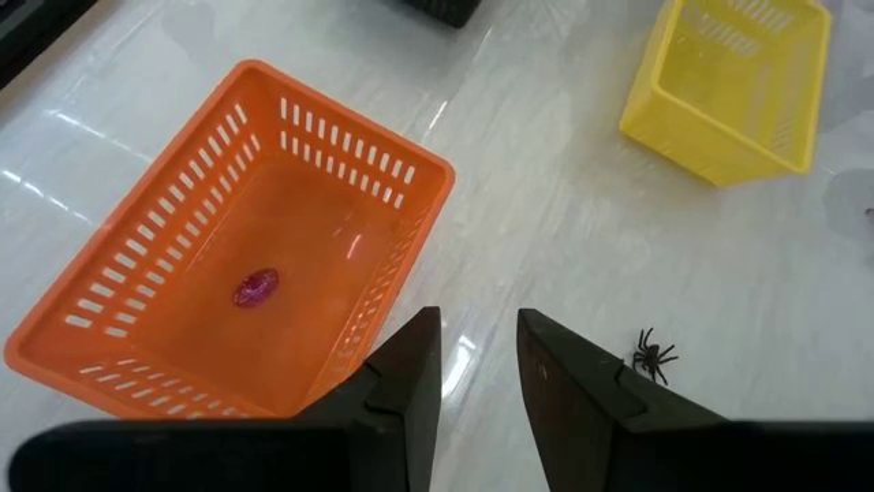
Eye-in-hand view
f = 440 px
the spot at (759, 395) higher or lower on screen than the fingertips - Lower.
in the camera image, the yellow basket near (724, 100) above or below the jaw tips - Above.
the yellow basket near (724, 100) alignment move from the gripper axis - 0.209 metres right / 0.049 metres up.
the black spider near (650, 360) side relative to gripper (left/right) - Right.
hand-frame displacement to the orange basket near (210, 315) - 0.124 metres left / 0.049 metres down / 0.097 metres forward.
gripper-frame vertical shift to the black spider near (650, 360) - 0.097 metres down.
